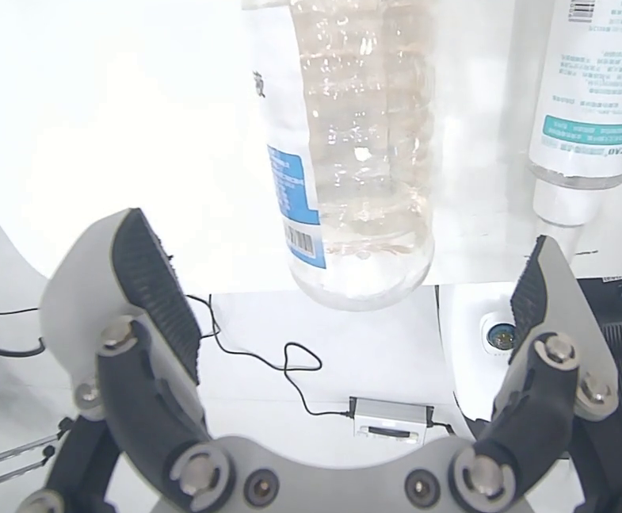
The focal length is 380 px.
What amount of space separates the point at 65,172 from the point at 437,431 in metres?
1.38

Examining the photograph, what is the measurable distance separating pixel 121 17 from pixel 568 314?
240mm

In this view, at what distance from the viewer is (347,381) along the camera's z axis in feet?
4.20

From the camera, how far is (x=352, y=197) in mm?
177

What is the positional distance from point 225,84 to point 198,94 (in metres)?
0.02

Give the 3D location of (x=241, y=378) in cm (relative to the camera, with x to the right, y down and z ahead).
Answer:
(-23.4, 41.1, 134.5)

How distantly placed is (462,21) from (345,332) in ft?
3.48

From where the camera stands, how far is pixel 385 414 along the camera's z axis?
1301mm

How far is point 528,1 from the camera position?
0.14 meters

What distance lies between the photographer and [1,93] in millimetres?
235

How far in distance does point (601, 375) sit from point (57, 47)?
286mm

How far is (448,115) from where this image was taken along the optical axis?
184mm

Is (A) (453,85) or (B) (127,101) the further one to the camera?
(B) (127,101)

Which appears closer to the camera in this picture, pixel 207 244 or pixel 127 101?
pixel 127 101

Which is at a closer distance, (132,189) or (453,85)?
(453,85)

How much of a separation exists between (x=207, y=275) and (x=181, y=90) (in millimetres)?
132

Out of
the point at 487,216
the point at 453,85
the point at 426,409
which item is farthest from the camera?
the point at 426,409

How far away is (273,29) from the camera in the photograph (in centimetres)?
13.8

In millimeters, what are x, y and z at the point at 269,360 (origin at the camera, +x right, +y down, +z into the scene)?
(-134, 335, 1279)

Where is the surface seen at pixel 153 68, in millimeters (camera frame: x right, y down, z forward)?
(-88, -104, 207)

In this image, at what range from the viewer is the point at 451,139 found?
192mm

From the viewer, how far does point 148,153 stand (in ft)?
0.79

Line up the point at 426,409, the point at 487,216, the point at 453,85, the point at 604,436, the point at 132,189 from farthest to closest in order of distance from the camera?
the point at 426,409 → the point at 132,189 → the point at 487,216 → the point at 453,85 → the point at 604,436
